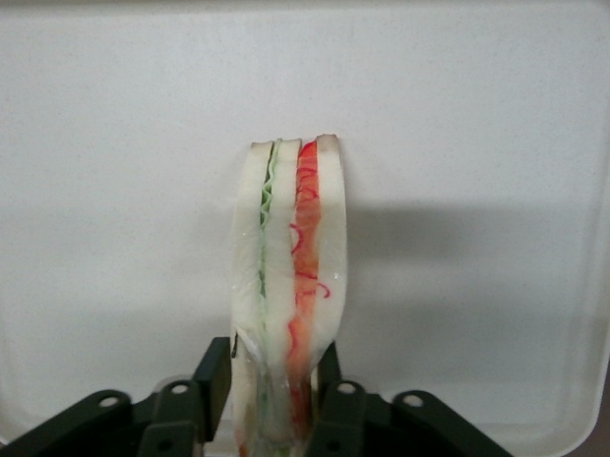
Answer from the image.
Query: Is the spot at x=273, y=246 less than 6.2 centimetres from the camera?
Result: No
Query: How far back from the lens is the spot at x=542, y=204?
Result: ~20.6 centimetres
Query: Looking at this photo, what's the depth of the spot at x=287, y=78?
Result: ~19.6 centimetres
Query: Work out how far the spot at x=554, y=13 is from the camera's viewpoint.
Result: ~18.6 centimetres
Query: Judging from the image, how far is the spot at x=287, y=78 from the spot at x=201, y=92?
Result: ~4.6 centimetres
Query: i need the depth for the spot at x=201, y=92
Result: ~19.9 centimetres
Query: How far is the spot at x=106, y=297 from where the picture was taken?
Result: ~22.7 centimetres
